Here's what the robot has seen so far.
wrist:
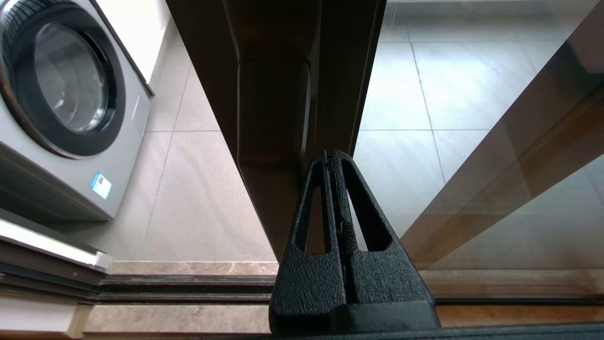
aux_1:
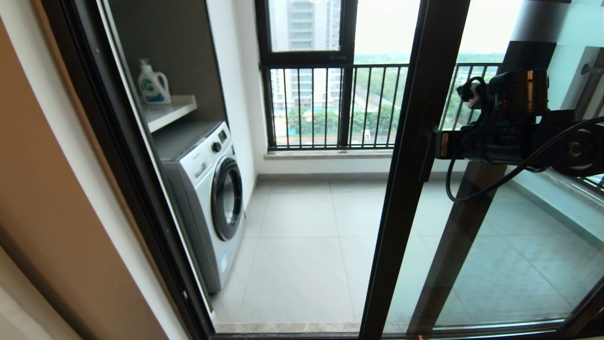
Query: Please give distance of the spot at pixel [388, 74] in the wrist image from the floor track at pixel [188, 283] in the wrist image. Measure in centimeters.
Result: 130
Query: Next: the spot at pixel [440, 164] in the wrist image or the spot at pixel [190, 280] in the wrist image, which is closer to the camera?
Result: spot at pixel [190, 280] in the wrist image
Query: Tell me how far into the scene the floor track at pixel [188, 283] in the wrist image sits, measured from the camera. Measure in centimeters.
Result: 108
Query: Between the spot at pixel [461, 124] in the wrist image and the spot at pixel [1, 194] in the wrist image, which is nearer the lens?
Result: spot at pixel [1, 194] in the wrist image
